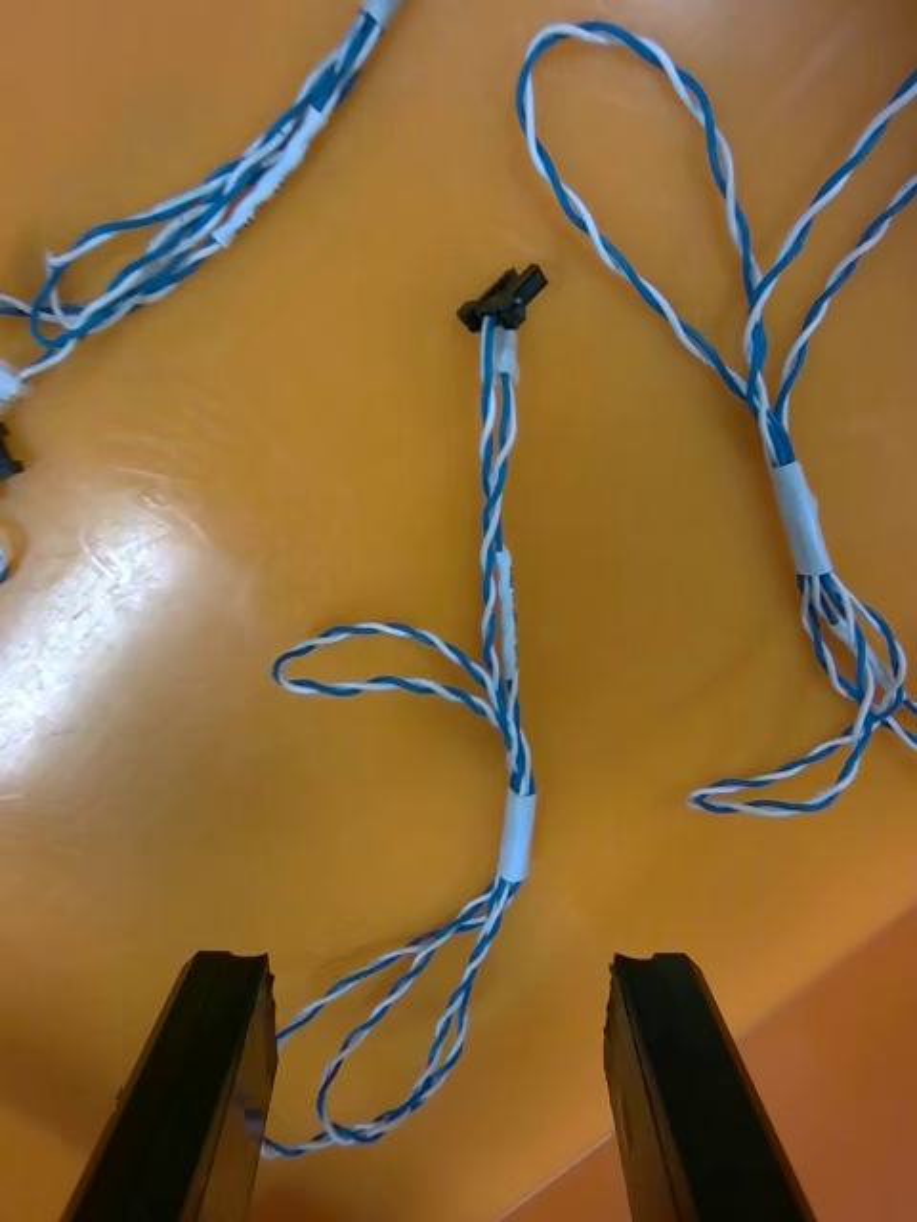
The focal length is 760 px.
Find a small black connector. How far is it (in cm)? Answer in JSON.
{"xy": [501, 296], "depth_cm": 10.8}
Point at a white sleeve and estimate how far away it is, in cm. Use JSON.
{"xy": [516, 835], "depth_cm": 14.4}
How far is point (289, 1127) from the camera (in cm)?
17.8
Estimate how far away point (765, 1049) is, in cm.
16.3
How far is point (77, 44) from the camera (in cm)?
10.5
